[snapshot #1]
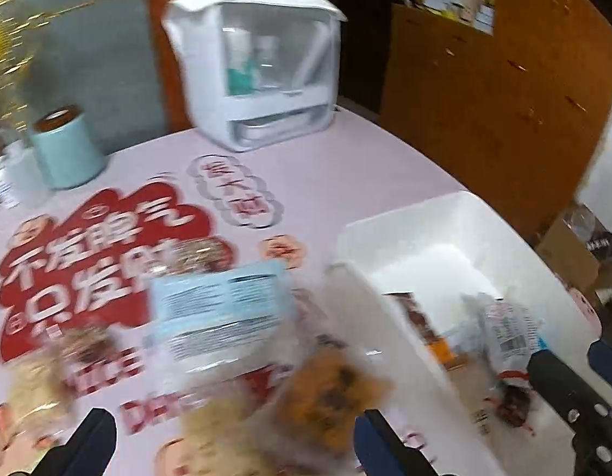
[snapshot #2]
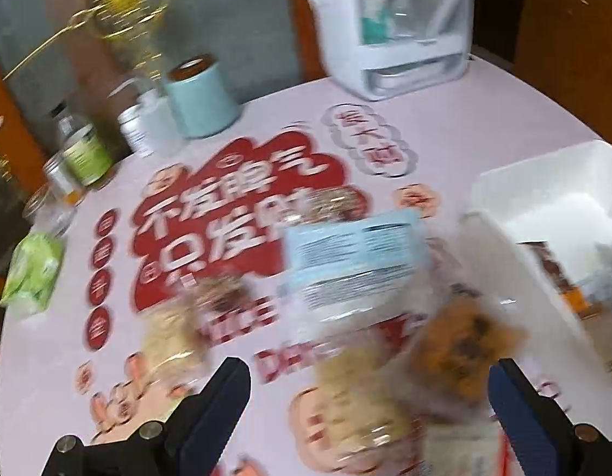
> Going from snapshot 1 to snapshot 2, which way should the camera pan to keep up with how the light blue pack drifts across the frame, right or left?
right
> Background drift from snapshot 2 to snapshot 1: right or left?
left
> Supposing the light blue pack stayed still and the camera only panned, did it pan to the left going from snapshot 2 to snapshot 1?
no
